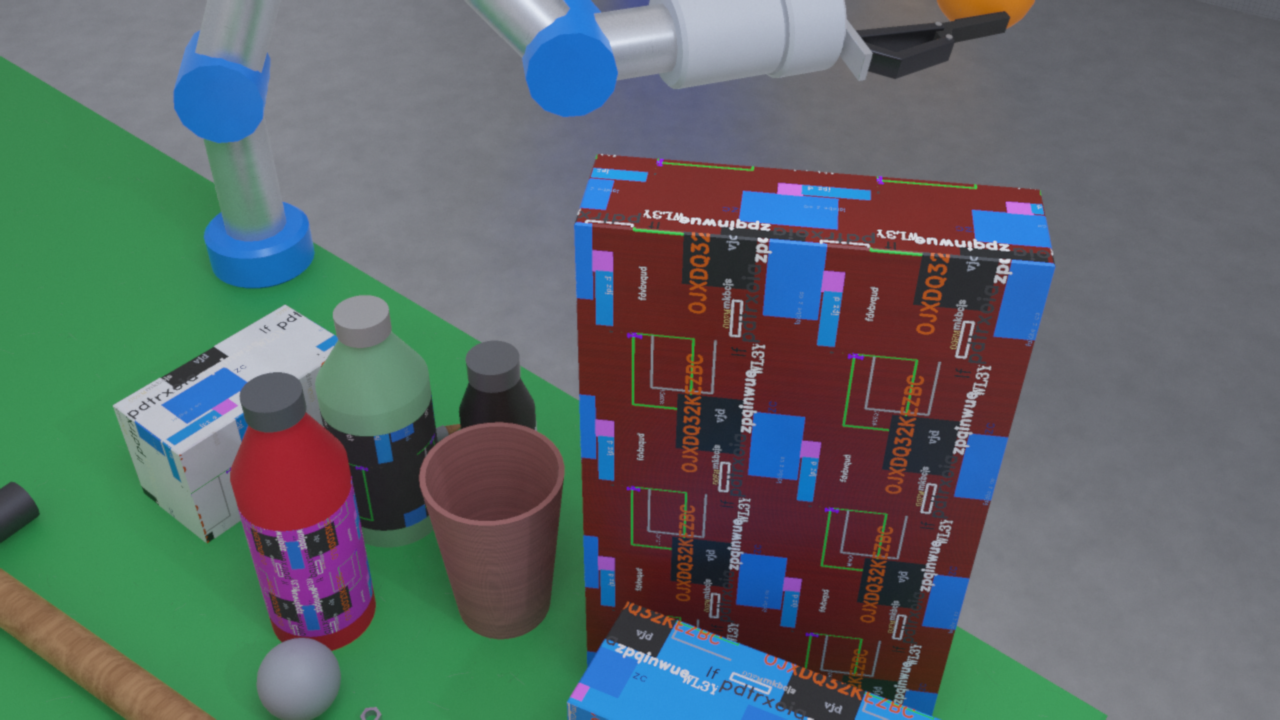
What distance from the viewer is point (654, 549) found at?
60.4cm

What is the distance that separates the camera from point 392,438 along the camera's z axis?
0.70m

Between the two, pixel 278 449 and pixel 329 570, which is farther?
pixel 329 570

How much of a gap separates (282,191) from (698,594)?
1.94 m

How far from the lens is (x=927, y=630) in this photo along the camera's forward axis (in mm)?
614

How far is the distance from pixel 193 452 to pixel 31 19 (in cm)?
265.3

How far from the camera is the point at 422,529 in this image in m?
0.76

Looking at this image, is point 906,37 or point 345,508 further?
point 906,37

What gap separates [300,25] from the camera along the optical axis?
2924 millimetres

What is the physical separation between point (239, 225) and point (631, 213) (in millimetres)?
529

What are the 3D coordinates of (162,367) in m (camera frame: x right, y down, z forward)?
(-0.337, 0.005, 0.881)

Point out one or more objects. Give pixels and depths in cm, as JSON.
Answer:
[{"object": "ball", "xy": [298, 679], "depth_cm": 63.6}, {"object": "box", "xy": [799, 403], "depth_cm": 53.1}]

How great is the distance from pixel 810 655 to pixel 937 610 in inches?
2.89

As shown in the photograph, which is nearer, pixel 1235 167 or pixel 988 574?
pixel 988 574

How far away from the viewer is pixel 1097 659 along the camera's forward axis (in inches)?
61.66

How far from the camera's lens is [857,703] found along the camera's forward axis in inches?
22.13

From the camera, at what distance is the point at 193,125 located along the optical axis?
86.2 cm

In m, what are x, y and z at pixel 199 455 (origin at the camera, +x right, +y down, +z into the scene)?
(-0.254, 0.055, 0.719)
